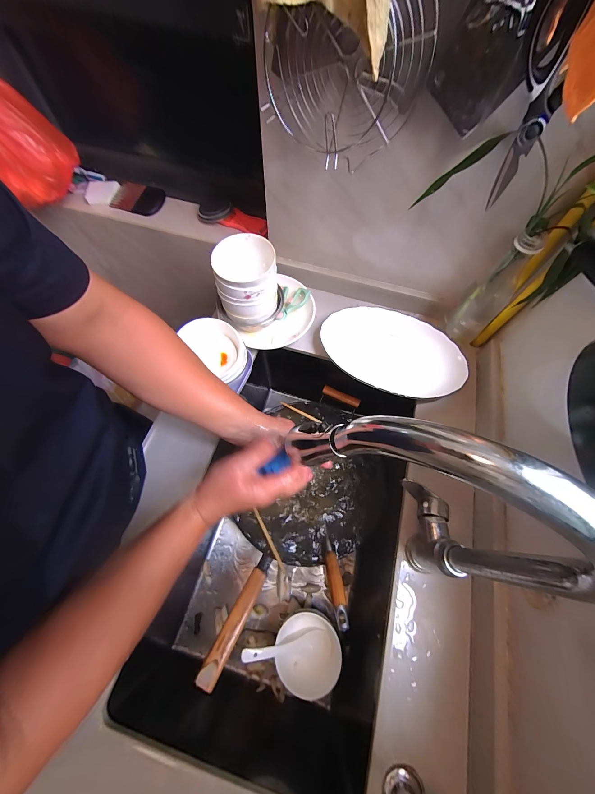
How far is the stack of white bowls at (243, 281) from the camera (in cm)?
53.1
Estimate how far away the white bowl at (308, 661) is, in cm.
51.1
